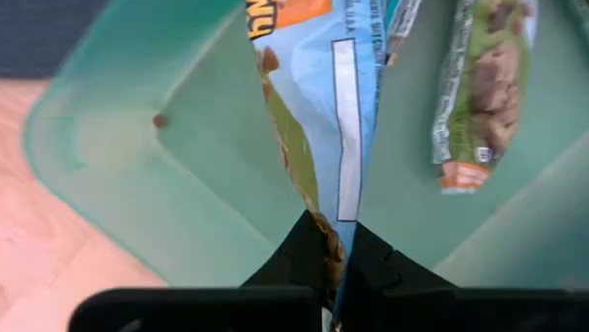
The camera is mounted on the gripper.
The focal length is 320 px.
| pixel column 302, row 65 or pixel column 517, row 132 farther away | Pixel column 517, row 132. |
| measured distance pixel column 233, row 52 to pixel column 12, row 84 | 11.9cm. |
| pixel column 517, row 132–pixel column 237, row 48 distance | 14.4cm. |
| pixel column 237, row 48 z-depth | 15.7cm. |
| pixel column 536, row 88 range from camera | 14.9cm. |
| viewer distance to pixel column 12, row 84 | 16.5cm. |
